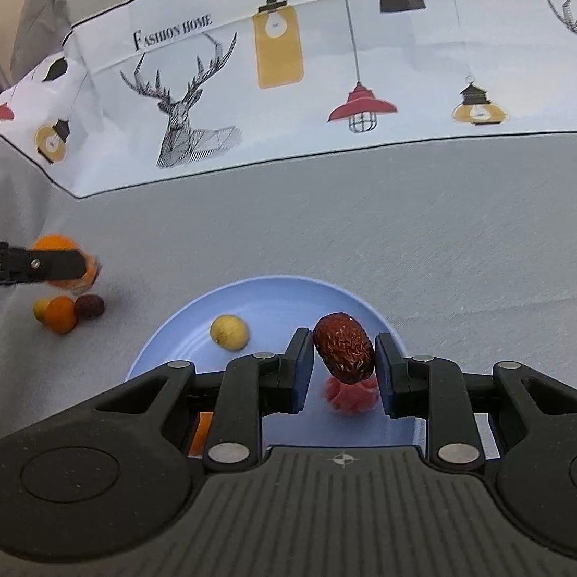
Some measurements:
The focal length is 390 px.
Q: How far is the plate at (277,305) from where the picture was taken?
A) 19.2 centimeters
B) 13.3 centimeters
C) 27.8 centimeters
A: C
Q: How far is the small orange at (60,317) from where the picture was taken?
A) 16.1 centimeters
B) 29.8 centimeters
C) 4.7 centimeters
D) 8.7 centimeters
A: B
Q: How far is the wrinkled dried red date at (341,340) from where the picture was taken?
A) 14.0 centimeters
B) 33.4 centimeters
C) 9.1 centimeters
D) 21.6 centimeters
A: A
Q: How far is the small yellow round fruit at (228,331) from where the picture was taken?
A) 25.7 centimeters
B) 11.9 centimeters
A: A
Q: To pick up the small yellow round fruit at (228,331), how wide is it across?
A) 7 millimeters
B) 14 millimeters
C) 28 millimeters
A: C
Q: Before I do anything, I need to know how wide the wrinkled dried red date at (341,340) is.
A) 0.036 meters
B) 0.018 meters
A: B
